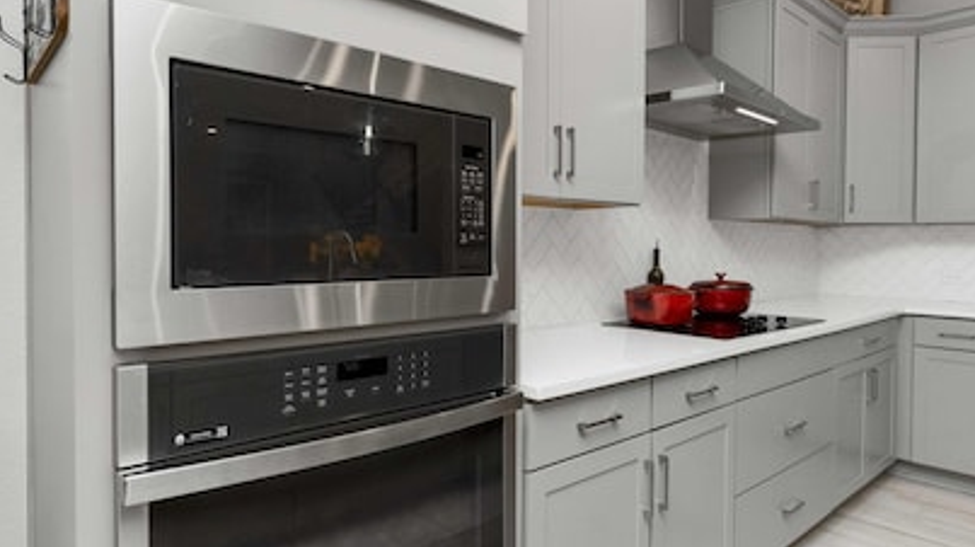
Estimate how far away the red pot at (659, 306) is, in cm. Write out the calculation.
Endpoints: (625, 306), (694, 306)
Physical span ≈ 27.0 cm
Span in pixels = 694 - 625 = 69 px
Focal length ≈ 640 px
Depth = focal length · physical span / span in pixels = 640 · 27.0 / 69 = 250.4 cm
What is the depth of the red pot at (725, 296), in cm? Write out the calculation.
Endpoints: (690, 289), (753, 289)
Physical span ≈ 24.9 cm
Span in pixels = 753 - 690 = 63 px
Depth = focal length · physical span / span in pixels = 640 · 24.9 / 63 = 253.0 cm
